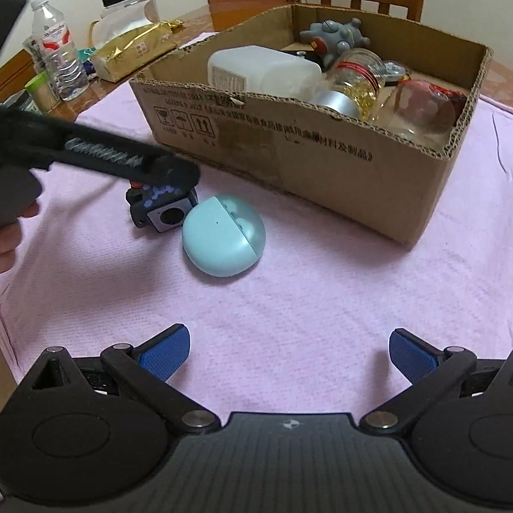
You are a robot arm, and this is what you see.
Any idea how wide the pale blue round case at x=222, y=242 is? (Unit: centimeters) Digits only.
5.0
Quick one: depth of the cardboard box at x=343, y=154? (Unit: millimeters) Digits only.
153
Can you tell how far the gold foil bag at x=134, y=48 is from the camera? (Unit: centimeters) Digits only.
36.5
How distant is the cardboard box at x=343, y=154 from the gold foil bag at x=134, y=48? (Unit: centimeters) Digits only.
44.9
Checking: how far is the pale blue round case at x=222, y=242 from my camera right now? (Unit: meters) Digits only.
0.177
